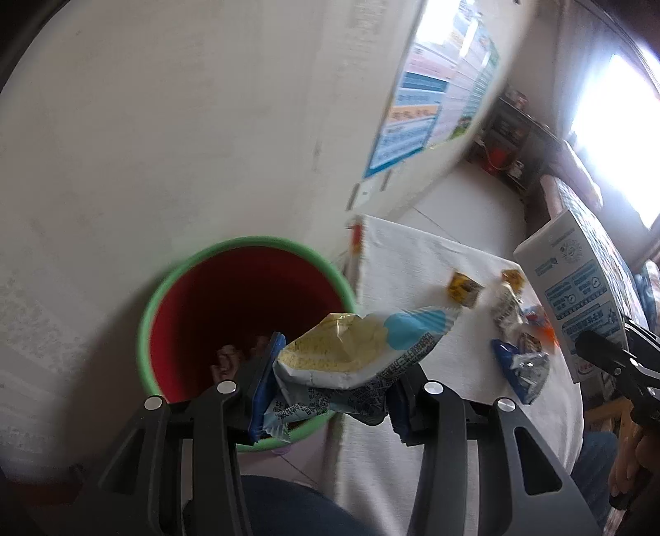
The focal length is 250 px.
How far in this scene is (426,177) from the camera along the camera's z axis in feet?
3.64

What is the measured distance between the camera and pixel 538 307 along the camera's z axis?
1.143 feet

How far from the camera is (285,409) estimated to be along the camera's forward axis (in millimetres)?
79

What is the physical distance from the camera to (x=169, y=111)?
15.3 centimetres

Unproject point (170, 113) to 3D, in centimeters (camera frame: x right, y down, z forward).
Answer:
(-14.2, -14.5, 15.5)

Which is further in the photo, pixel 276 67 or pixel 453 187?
pixel 453 187

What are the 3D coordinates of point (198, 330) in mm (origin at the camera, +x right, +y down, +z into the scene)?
(-198, 78, 336)

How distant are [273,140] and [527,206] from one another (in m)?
2.29

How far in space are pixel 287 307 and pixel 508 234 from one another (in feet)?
5.26

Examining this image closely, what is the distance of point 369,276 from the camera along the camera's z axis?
34.4 cm

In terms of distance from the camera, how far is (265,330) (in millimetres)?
428

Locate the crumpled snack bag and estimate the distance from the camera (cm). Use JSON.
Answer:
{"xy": [362, 351], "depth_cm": 8.3}

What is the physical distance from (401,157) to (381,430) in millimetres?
712

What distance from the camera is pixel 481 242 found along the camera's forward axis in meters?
1.23

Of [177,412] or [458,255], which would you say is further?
[458,255]

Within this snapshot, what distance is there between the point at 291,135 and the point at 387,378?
327 mm

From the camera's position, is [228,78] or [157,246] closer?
[228,78]

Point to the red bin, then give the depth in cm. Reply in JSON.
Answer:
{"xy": [247, 313], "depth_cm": 40.2}

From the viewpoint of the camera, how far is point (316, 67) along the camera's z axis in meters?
0.24
